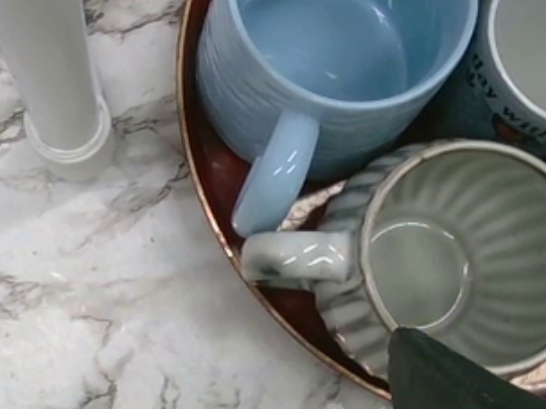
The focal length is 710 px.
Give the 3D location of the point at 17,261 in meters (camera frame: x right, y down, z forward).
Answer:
(-0.114, 0.025, 0.304)

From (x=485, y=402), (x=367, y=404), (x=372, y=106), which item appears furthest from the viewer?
(x=367, y=404)

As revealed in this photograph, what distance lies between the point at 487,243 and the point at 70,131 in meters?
0.182

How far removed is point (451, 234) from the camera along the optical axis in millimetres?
326

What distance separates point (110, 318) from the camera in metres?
0.306

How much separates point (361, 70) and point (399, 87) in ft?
0.062

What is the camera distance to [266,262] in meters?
0.253

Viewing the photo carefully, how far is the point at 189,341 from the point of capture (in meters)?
0.310

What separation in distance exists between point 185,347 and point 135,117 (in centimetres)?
10.8

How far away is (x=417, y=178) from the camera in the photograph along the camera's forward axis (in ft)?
0.961

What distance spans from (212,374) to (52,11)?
0.631 feet

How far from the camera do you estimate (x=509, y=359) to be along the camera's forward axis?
0.254m

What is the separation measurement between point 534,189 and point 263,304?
11.3cm

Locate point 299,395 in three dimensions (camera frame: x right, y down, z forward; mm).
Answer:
(12, 86, 314)

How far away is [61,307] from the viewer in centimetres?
30.3

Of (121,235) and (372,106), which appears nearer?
(372,106)

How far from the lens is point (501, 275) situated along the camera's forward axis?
1.004 feet

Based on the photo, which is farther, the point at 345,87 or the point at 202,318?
the point at 345,87

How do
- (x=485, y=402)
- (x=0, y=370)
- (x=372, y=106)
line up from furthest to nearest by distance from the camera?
(x=0, y=370) → (x=372, y=106) → (x=485, y=402)

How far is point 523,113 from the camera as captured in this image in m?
0.259

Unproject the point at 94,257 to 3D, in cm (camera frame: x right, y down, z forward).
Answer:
(-8.0, 2.4, 31.0)

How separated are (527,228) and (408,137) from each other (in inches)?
2.49
